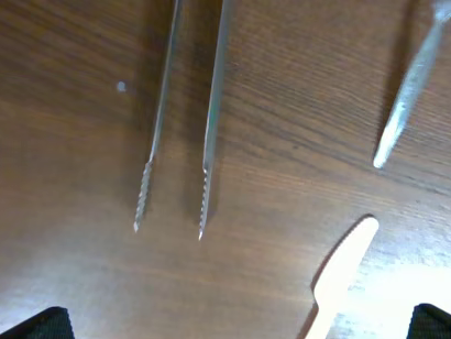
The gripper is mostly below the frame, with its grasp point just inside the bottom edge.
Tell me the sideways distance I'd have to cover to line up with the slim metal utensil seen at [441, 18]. Lining my fingers up with the slim metal utensil seen at [441, 18] takes a sideways move of 11.2 centimeters to the right.
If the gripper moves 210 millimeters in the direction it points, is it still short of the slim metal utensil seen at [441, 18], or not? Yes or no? No
